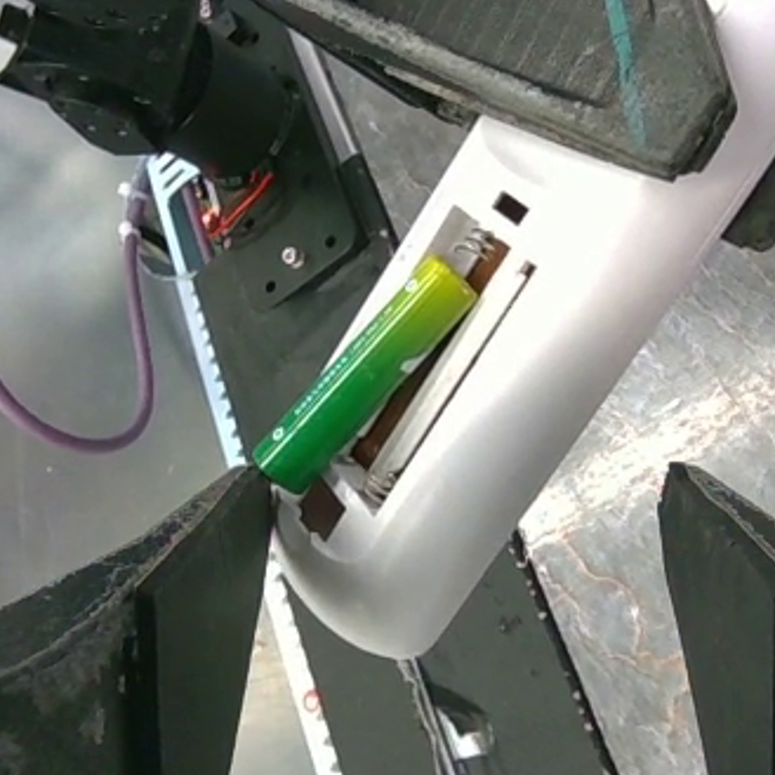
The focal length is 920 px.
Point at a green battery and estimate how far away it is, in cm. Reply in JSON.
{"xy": [425, 309], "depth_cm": 13.9}
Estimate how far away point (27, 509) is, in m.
0.530
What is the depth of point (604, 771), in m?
0.336
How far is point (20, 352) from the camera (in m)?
0.567
